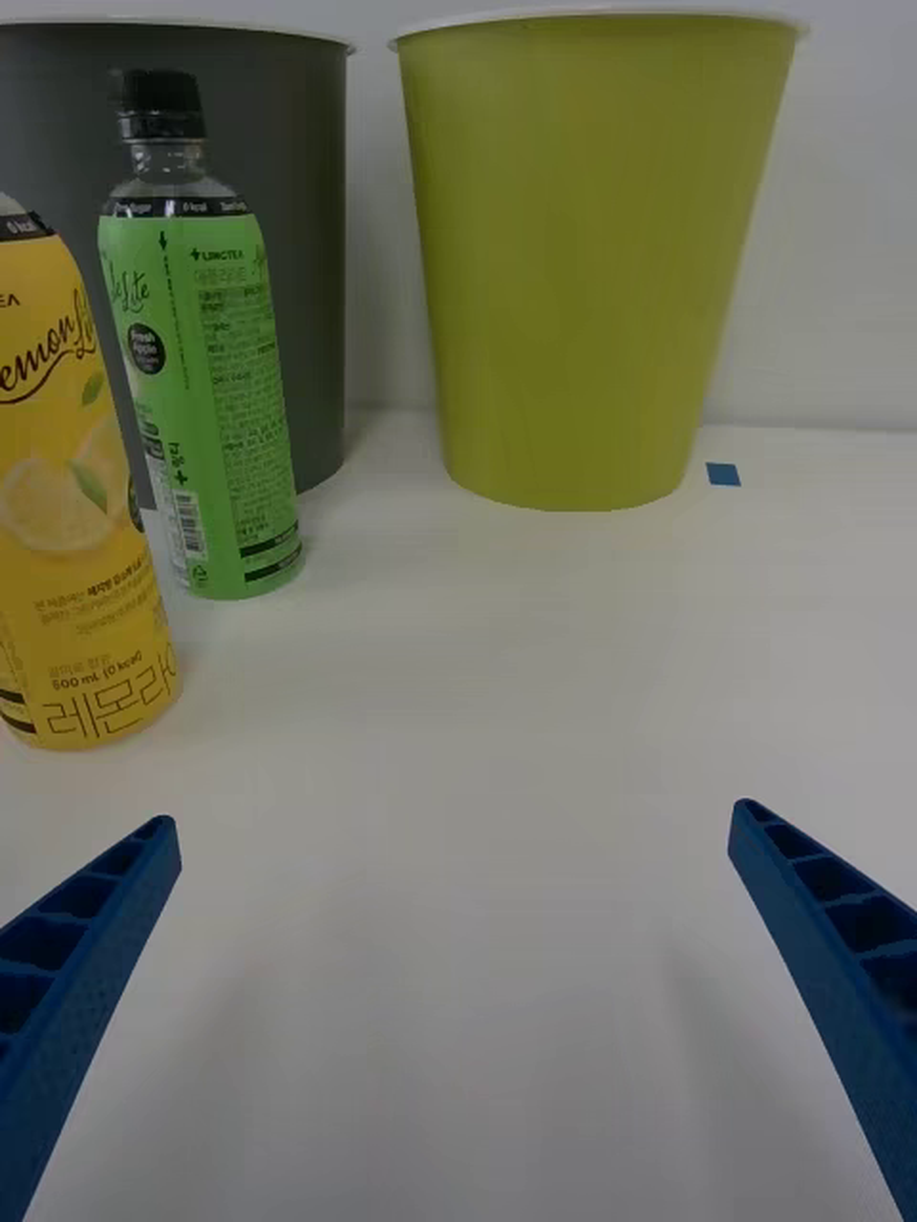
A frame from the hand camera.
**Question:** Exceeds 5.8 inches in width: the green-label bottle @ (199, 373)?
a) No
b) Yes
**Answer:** a) No

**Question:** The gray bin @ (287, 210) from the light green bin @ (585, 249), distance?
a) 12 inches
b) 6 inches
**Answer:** b) 6 inches

